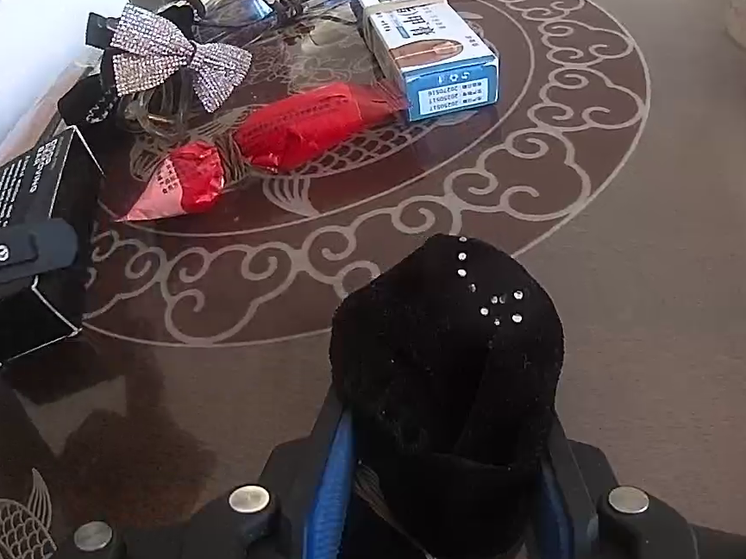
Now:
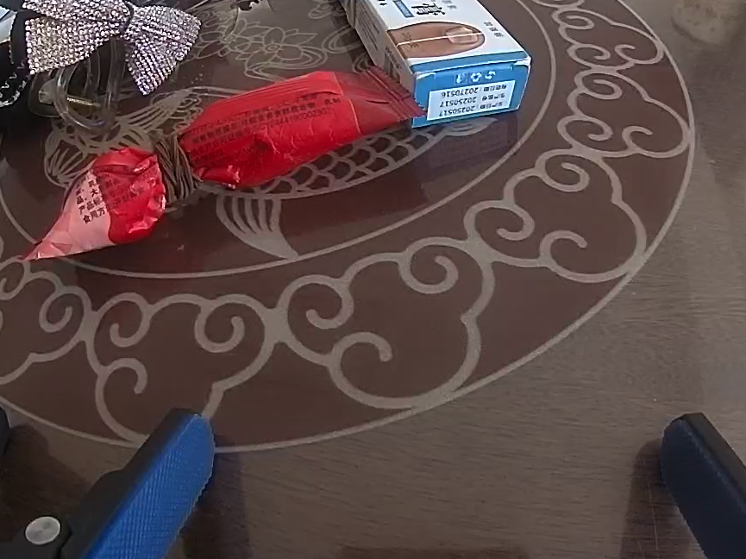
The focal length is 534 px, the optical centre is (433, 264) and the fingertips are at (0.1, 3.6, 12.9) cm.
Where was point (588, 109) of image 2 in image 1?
[556, 98]
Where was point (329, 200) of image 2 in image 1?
[345, 176]
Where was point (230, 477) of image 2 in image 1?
[260, 360]
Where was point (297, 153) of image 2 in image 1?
[318, 141]
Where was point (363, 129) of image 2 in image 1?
[367, 122]
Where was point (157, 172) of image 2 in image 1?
[217, 158]
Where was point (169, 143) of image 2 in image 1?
[226, 139]
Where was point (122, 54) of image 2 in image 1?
[189, 81]
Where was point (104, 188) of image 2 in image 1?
[178, 169]
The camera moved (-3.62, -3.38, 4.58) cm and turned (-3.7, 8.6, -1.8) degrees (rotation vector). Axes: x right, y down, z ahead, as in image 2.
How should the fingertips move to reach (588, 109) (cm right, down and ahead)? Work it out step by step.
Match in image 1: (556, 98)
Lens distortion: small
Corrected for the turn = (556, 98) rotated by (3.7, -8.6, 1.8) degrees = (481, 67)
Shift in x = 481 - 588 = -107 px
Pixels from centre = 481 - 433 = 48 px
Depth = (focal length * move right - pixels from centre * move ahead) / shift = (534 * (-3.62) - 48 * 4.58) / (-107) = (-1933.08 - 219.84) / (-107) = -2152.92 / (-107) = 20.1 cm
Right of the camera ~ 6.2 cm
Down from the camera ~ -6.2 cm
From the fingertips = (right, down, depth) - fingertips = (6.2, -6.2, 20.1) - (0.1, 3.6, 12.9) = (6.1, -9.8, 7.2) cm
Between the fingers? no
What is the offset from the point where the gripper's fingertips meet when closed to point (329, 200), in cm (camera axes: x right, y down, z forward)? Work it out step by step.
Match in image 1: (345, 176)
Lens distortion: small
Corrected for the turn = (345, 176) rotated by (3.7, -8.6, 1.8) degrees = (262, 132)
Shift in y = 132 - 200 = -68 px
Pixels from centre = 132 - 264 = -132 px
Depth = (focal length * move down - pixels from centre * move ahead) / shift = (534 * (-3.38) - (-132) * 4.58) / (-68) = (-1804.92 - (-604.56)) / (-68) = -1200.36 / (-68) = 17.7 cm
Right of the camera = (x - centre x) * depth / focal length = (329 - 433) * 17.7 / 534 = -3.4 cm
Down from the camera = (y - centre y) * depth / focal length = (200 - 264) * 17.7 / 534 = -2.1 cm
From the fingertips = (right, down, depth) - fingertips = (-3.4, -2.1, 17.7) - (0.1, 3.6, 12.9) = (-3.5, -5.7, 4.8) cm
Between the fingers? no
